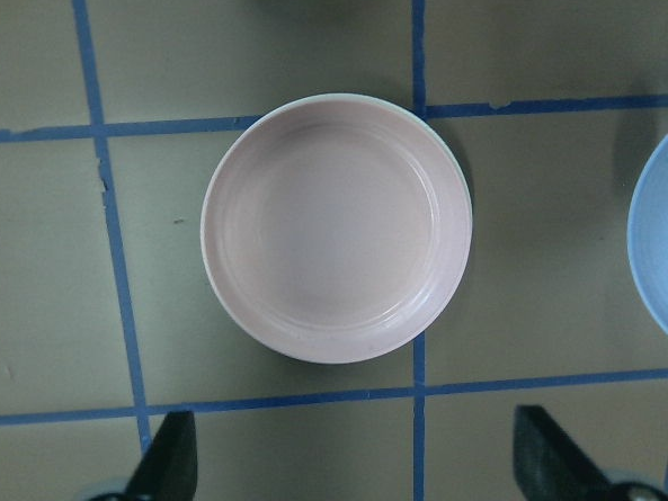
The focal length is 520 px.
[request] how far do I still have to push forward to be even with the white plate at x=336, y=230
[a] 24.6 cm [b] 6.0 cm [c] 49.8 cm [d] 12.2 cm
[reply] a
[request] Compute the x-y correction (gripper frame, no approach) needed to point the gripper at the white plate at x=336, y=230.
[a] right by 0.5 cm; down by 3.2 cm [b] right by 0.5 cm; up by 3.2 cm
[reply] b
